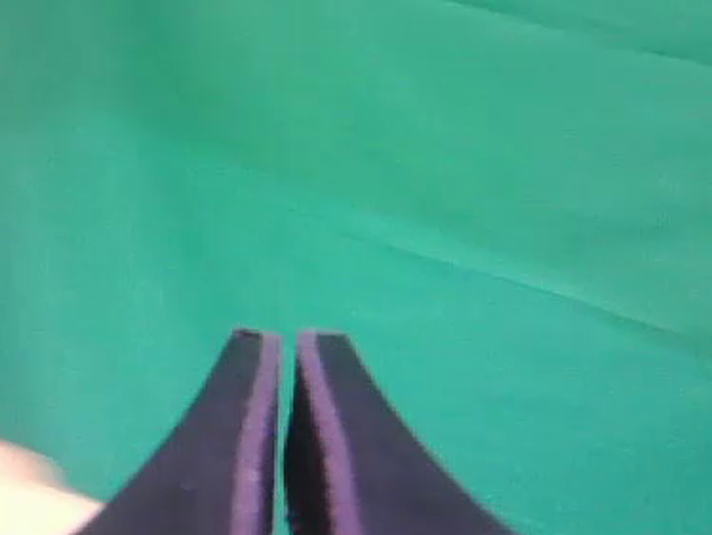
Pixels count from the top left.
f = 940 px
Q1. If I'm looking through this camera, how far away is point column 657, row 50?
A1. 55.7 centimeters

Q2. What depth would a depth sensor at the camera report for point column 73, row 473?
A2. 79.3 centimeters

Q3. Judging from the image, how far is point column 92, row 431 from point column 657, row 50?
A3. 51.9 centimeters

Q4. Which sits in front relative to the camera, point column 92, row 431 or point column 206, row 516?
A4. point column 206, row 516

Q5. Which is more close to camera, point column 334, row 414 or point column 44, row 416?
A5. point column 334, row 414

Q6. distance from point column 73, row 473 to point column 206, row 516?
A6. 76.6 centimeters

Q7. Work out how far point column 379, row 503 is from the camera's viewpoint.
A7. 8.1 centimeters

Q8. What's the distance between point column 334, row 414 and point column 44, row 416?
A8. 73.7 centimeters

